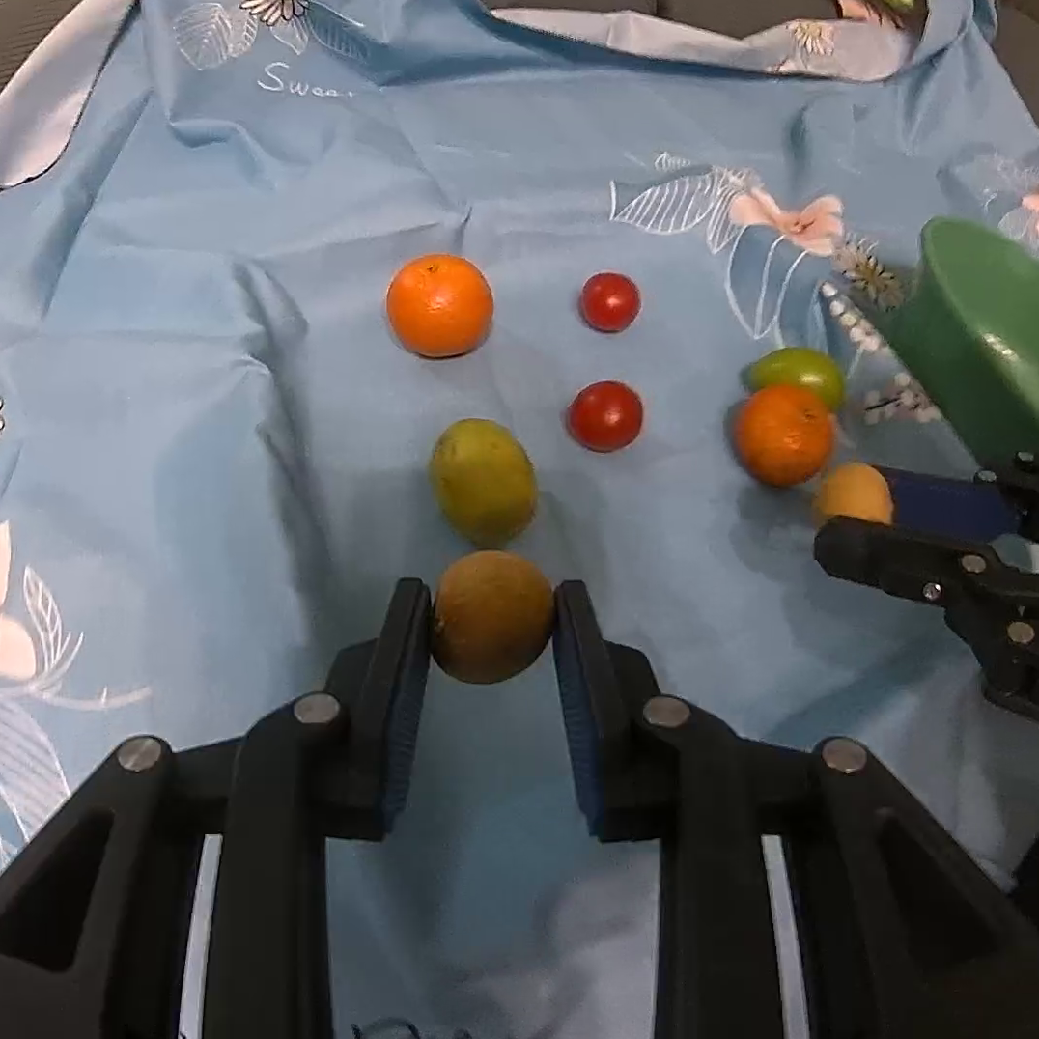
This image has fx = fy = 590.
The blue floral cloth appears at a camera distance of 20.0 centimeters.
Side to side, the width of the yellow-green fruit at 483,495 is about 4.3 centimeters.
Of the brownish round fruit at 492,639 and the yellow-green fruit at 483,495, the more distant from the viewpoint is the yellow-green fruit.
